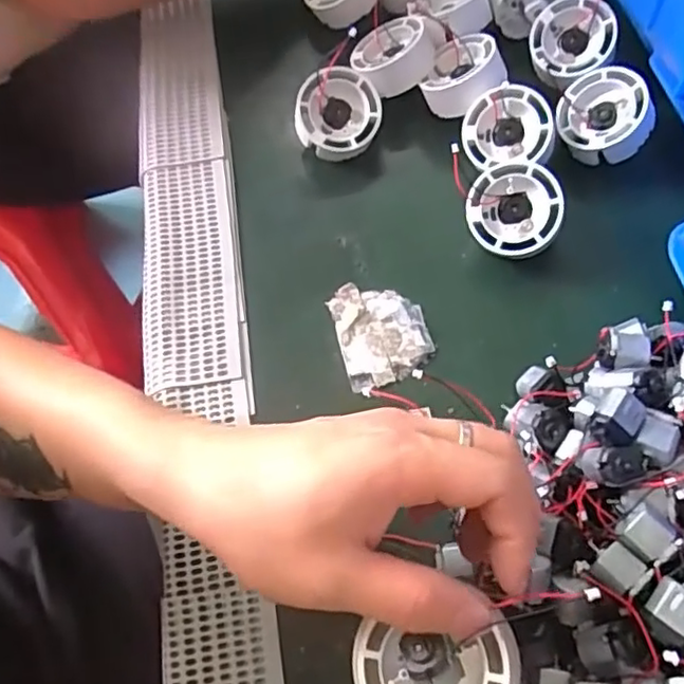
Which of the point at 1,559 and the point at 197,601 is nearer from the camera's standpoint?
the point at 197,601

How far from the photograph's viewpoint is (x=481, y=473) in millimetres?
233

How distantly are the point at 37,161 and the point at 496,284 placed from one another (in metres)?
0.492

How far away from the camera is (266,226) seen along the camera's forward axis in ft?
1.445

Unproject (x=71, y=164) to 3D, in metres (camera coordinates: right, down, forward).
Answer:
(-0.271, -0.178, 0.667)

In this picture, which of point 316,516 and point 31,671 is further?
point 31,671

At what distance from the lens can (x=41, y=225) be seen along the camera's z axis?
85.1cm

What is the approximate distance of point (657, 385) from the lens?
302 mm

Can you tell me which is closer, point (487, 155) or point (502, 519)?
point (502, 519)

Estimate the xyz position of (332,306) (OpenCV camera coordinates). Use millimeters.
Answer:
(-6, -22, 403)

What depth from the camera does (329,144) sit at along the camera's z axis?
0.429 m

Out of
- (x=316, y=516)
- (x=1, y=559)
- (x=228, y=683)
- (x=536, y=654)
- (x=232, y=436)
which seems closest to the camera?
(x=316, y=516)

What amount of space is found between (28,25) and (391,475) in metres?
0.547

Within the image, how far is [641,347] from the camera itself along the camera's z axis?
0.323 m

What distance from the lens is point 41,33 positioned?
574 mm

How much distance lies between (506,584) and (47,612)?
1.007 ft

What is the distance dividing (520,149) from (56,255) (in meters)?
0.682

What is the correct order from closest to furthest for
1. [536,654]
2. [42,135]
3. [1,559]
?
[536,654] → [1,559] → [42,135]

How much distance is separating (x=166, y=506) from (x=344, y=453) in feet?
0.237

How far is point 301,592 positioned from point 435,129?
1.051 feet

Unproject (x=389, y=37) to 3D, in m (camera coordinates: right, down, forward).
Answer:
(0.033, -0.210, 0.455)

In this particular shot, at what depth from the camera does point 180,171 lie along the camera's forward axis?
1.490ft

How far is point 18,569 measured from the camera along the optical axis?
443 mm
